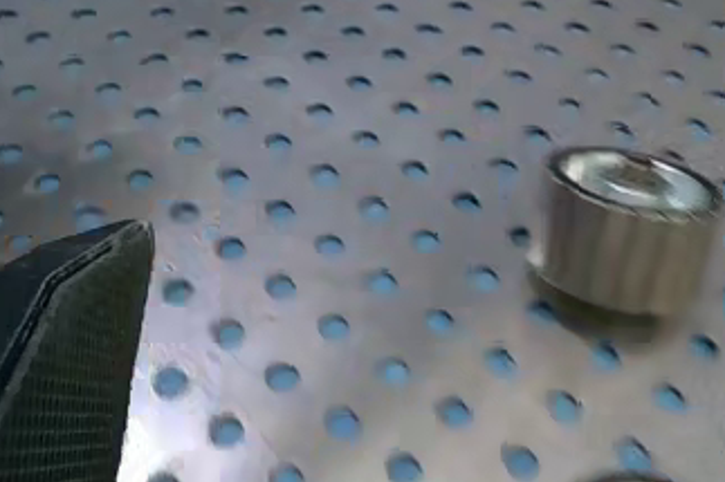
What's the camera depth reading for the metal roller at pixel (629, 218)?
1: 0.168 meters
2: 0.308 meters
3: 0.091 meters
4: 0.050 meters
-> 1: 0.168 meters
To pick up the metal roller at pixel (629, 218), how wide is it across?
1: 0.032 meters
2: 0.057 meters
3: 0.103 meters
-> 1: 0.032 meters
